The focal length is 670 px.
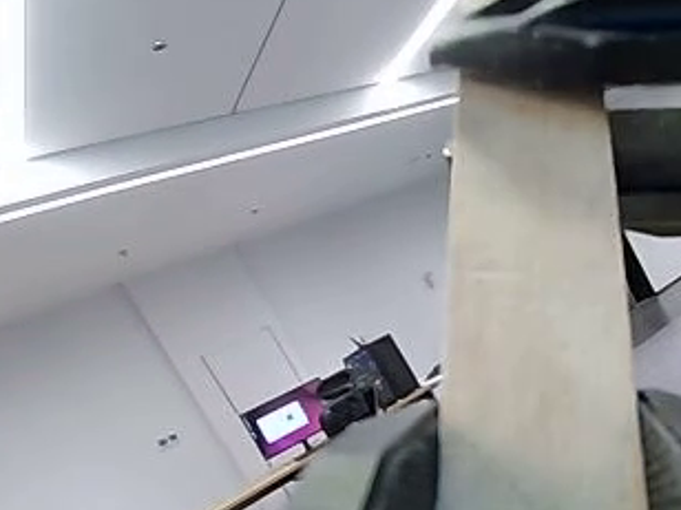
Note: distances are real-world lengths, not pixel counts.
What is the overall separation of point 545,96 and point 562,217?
27 mm

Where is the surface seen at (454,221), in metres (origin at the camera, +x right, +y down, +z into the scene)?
(0.018, -0.006, 0.108)

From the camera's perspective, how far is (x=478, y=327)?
96 millimetres

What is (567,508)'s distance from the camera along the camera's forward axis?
75mm

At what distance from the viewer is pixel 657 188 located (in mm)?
134

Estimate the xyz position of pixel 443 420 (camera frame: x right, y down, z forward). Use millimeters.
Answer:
(13, 22, 87)

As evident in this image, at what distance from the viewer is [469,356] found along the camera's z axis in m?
0.09

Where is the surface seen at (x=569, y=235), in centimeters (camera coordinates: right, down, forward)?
(3.6, -0.4, 10.4)

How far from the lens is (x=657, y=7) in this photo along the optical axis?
0.372 ft

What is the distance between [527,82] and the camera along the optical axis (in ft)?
0.40

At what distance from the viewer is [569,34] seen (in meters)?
0.12

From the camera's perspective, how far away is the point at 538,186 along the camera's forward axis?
111 mm

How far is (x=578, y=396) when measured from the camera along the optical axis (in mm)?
84
